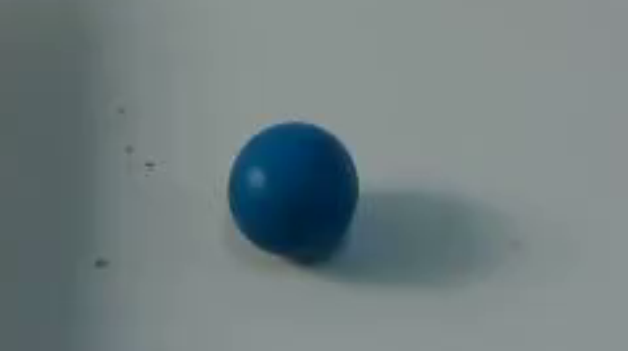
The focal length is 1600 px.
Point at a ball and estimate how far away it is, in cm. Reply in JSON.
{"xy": [294, 188], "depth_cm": 50.8}
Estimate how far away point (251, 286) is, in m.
0.53
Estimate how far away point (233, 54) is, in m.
0.61
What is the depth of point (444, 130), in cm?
57.0
